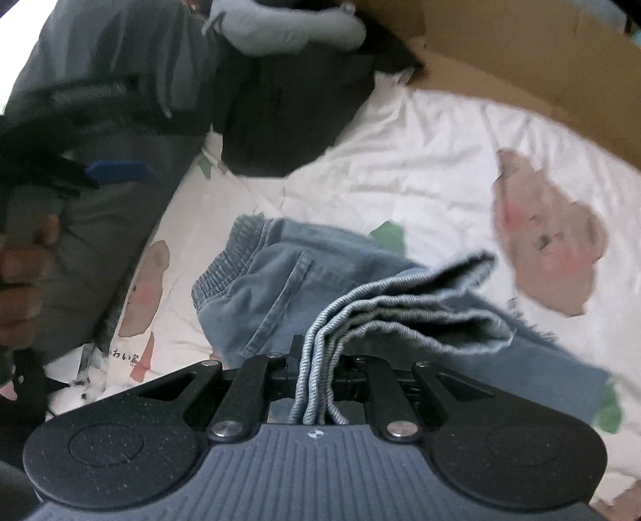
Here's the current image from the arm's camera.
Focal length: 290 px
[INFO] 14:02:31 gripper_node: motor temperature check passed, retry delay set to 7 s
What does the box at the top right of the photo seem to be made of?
It seems to be made of brown cardboard.
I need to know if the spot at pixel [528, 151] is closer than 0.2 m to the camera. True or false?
false
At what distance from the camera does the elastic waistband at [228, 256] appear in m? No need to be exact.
approximately 0.37 m
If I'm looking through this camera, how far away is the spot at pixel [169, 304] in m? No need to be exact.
approximately 0.47 m
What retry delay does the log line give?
7 s
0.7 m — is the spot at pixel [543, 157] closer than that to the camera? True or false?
true
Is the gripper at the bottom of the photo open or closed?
Mostly closed, pinching fabric
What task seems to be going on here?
Folding or picking up clothing
